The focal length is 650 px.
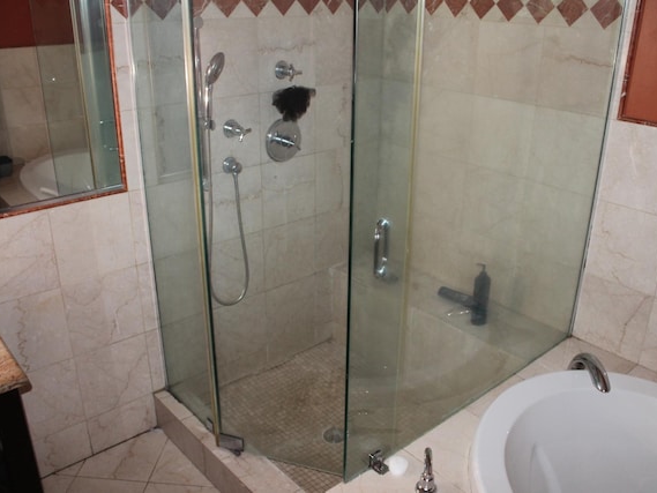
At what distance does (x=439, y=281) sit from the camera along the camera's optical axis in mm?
2059

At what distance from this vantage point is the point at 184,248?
2.07m

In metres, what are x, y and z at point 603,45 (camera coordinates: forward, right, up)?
(2.00, 0.84, 0.61)

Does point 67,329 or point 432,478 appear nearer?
point 432,478

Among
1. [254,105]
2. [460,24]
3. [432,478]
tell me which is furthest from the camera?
[254,105]

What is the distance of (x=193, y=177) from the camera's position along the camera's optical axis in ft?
5.75

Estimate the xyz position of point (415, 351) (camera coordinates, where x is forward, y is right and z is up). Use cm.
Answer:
(188, 25, -30)

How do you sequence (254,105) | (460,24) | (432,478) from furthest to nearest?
(254,105)
(460,24)
(432,478)

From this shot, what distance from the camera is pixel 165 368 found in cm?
243

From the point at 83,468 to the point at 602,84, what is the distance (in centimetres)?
215

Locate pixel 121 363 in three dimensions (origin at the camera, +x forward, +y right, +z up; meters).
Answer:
(2.31, -0.73, -0.41)

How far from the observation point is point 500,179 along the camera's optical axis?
6.93 ft

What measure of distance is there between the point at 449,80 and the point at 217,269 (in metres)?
0.95

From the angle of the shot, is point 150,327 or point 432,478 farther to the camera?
point 150,327

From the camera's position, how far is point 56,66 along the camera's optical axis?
1922mm

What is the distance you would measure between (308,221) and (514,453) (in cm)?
123

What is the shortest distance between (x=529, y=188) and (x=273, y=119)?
0.93 m

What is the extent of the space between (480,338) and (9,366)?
1400 millimetres

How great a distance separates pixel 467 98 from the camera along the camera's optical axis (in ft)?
6.59

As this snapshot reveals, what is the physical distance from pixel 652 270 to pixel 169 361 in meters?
1.69

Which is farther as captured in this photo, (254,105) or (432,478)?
(254,105)

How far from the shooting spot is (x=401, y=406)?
1857mm

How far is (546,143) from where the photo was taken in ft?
6.95
